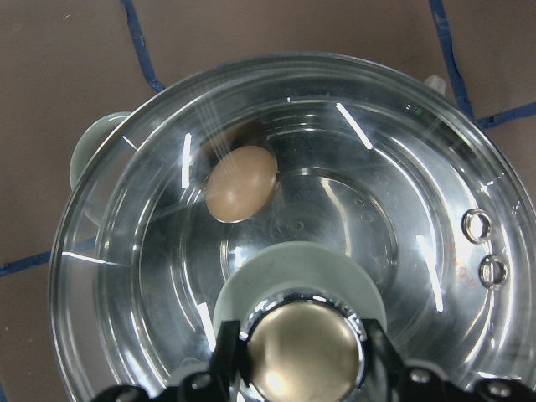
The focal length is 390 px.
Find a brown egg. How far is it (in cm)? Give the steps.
Location: (240, 184)
Endpoints: (211, 213), (271, 154)
Span in the image = √((271 − 211)² + (213 − 154)²) = 84 px
True span ≈ 5.9 cm
Depth = focal length × true span ÷ span in the image = 390 × 5.9 ÷ 84 = 27.4 cm
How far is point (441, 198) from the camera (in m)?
0.230
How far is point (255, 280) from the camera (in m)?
0.164
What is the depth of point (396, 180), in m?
0.254
